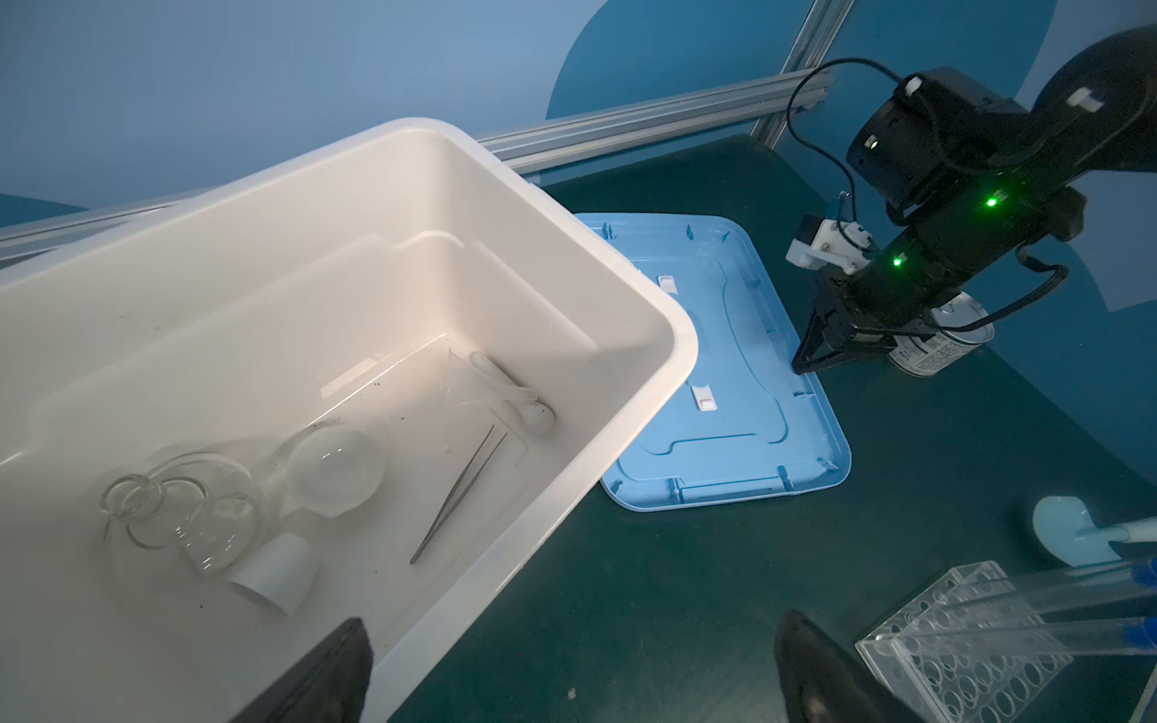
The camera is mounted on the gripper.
| breadth of the white bowl at pixel 335,470 | 7 cm. |
| the white bowl at pixel 335,470 z-depth | 31 cm. |
| nearer item, the white cup at pixel 276,572 vs the pestle at pixel 538,419 | The white cup. |
